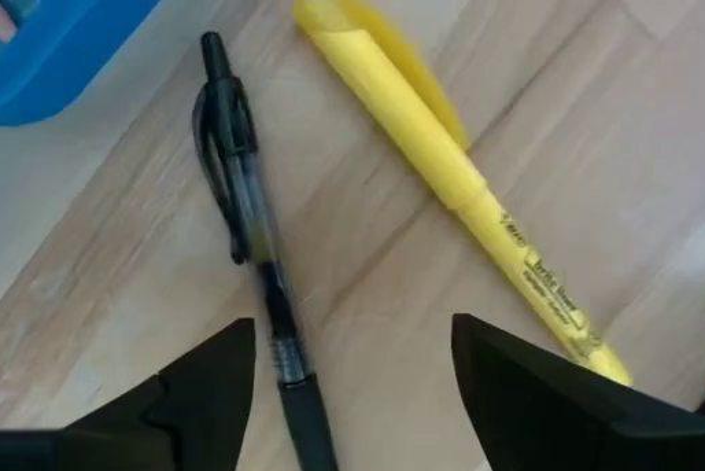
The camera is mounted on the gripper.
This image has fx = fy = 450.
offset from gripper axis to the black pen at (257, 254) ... 23 mm left / 17 mm up
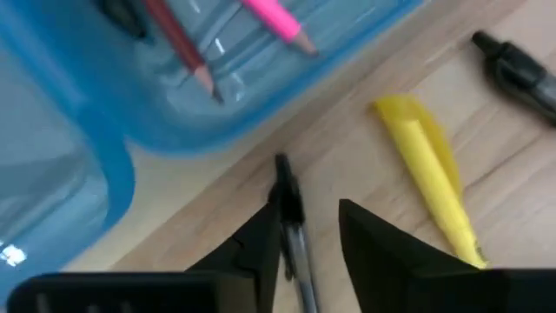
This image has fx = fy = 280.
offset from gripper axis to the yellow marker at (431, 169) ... 47 mm right / 15 mm up
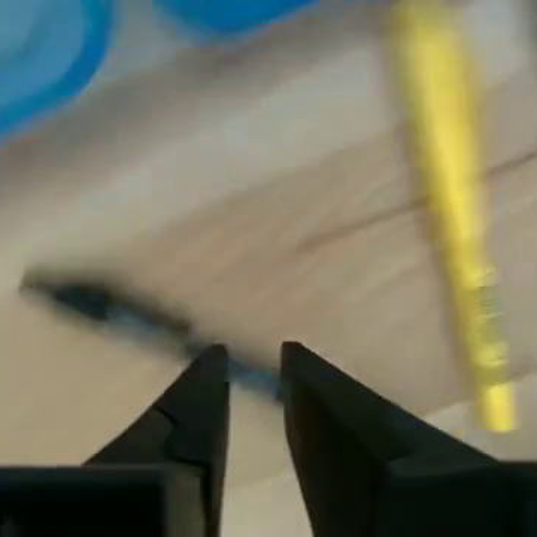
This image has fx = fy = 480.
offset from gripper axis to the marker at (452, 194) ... 65 mm right / 28 mm up
